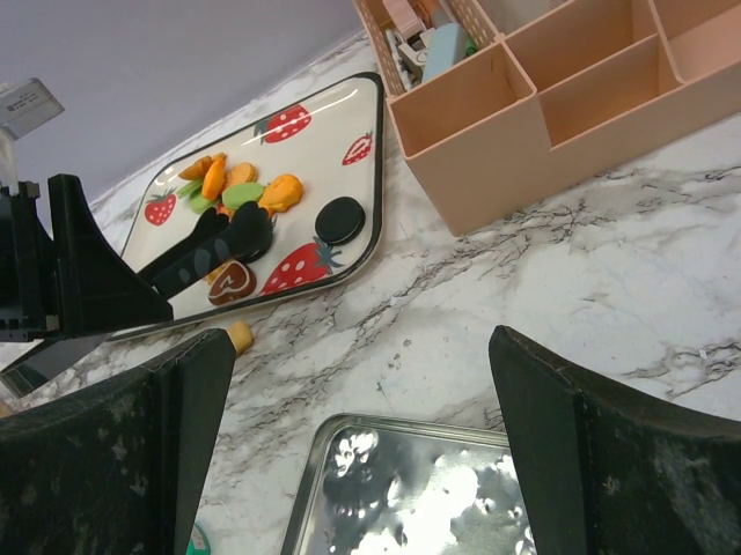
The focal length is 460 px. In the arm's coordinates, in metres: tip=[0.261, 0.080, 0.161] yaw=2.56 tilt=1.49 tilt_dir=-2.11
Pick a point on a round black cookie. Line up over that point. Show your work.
Round black cookie: at (340, 220)
Going straight down, the gripper lands at: (489, 446)
Offset right in the image ≈ -0.094 m
Offset up in the image ≈ 0.197 m
Image right, in the arm's axes = (cos(yaw), sin(yaw)) = (cos(2.56), sin(2.56)) = (-0.836, 0.549)
Image up, in the arm's axes = (-sin(yaw), cos(yaw)) = (-0.549, -0.836)
Move = offset right × image right + offset up × image up = -0.094 × (-0.836, 0.549) + 0.197 × (-0.549, -0.836) = (-0.030, -0.216) m
Target = tip + move = (0.261, 0.080) + (-0.030, -0.216) = (0.231, -0.136) m
Distance to move = √((-0.030)² + (-0.216)²) = 0.218 m
Lined up to begin with (within 0.02 m)? 0.218 ≥ 0.02, so no
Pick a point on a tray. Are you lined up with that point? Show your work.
Tray: at (343, 124)
Going straight down, the gripper lands at: (489, 446)
Offset right in the image ≈ -0.100 m
Offset up in the image ≈ 0.341 m
Image right, in the arm's axes = (cos(yaw), sin(yaw)) = (cos(2.56), sin(2.56)) = (-0.836, 0.549)
Image up, in the arm's axes = (-sin(yaw), cos(yaw)) = (-0.549, -0.836)
Move = offset right × image right + offset up × image up = -0.100 × (-0.836, 0.549) + 0.341 × (-0.549, -0.836) = (-0.104, -0.340) m
Target = tip + move = (0.261, 0.080) + (-0.104, -0.340) = (0.157, -0.260) m
Distance to move = √((-0.104)² + (-0.340)²) = 0.356 m
Lined up (within 0.02 m)? 0.356 ≥ 0.02, so no
